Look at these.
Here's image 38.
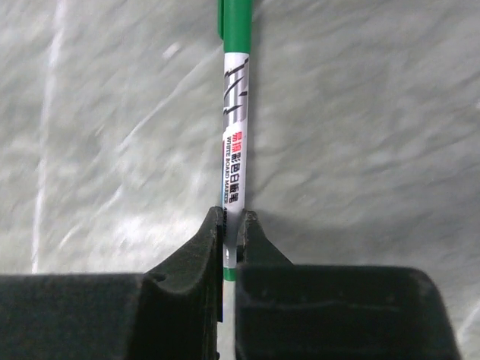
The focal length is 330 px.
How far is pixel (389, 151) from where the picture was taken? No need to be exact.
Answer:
It's about 14 cm away.
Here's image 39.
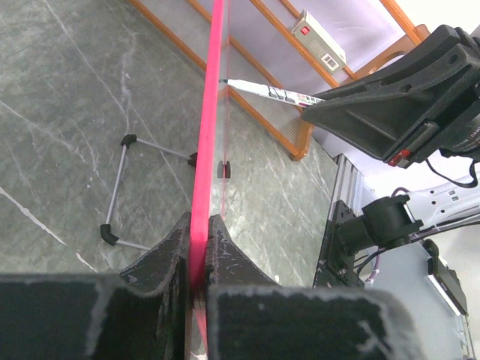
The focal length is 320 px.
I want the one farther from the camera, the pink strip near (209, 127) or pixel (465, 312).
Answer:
Farther: pixel (465, 312)
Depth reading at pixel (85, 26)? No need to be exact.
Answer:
Maybe 46 cm.
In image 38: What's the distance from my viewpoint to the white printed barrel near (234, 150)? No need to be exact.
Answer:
It's about 14 cm away.
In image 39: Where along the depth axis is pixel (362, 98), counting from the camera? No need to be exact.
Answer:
I'd say 27 cm.
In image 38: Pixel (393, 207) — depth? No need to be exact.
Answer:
15 cm, roughly.
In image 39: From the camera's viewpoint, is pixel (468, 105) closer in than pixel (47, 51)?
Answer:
yes
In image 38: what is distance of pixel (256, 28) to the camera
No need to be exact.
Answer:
I'd say 13 cm.
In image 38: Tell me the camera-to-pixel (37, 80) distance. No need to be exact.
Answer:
It's about 15 cm away.
